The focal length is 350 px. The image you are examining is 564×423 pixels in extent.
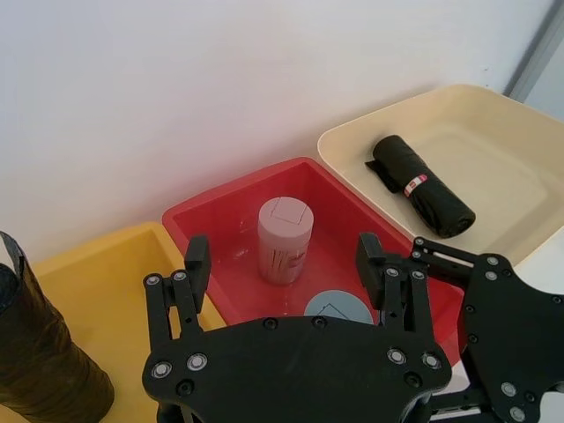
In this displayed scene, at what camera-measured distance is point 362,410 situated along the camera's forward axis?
9.0 cm

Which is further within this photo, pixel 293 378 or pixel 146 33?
pixel 146 33

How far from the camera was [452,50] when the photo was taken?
547mm

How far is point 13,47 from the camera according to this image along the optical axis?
0.716ft

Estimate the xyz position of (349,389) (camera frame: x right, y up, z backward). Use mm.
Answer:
(18, -50, -95)

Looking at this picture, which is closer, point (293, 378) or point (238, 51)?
point (293, 378)

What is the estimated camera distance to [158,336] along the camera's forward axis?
0.129m

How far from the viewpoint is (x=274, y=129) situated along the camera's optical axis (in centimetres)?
41.4

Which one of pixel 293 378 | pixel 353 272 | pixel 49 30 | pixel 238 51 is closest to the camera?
pixel 293 378

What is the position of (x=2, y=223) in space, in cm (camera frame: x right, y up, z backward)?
(-21.9, -1.3, -26.8)

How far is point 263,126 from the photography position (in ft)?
1.311

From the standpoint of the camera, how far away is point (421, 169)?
430 mm

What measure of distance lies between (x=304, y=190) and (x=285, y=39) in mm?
168

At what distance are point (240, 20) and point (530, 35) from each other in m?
0.683

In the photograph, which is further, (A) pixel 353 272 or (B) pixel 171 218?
(A) pixel 353 272

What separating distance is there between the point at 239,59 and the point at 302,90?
0.100 metres

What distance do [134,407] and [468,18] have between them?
2.108 feet

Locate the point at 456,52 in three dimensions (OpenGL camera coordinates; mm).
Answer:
(278, 248, -554)

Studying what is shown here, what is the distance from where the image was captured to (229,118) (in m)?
0.363

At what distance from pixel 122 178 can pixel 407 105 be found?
397 millimetres

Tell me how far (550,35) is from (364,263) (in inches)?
30.13

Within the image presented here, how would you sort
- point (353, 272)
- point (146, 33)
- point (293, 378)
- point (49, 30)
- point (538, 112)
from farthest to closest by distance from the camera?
point (538, 112) → point (353, 272) → point (146, 33) → point (49, 30) → point (293, 378)

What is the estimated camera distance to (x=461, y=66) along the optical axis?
0.592 m
